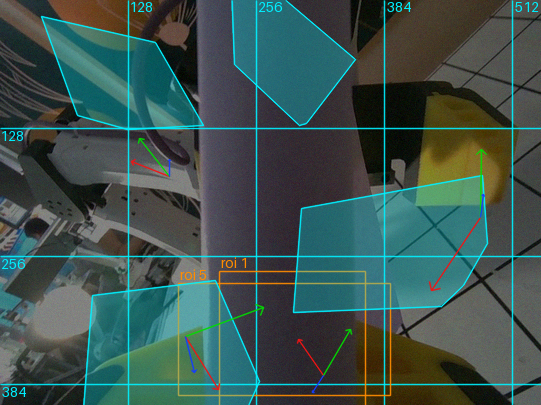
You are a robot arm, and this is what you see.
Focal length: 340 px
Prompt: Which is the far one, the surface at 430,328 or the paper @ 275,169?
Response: the surface at 430,328

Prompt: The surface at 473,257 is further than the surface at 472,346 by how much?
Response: 0.049 m

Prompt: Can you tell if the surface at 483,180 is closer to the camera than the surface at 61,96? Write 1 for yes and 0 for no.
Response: 1

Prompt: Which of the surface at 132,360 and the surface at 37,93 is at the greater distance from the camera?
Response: the surface at 37,93

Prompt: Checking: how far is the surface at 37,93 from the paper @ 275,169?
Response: 0.828 m

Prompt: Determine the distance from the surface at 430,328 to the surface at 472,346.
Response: 0.047 m

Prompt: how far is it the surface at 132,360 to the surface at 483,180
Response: 0.136 m

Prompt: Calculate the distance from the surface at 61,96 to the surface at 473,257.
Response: 0.783 m

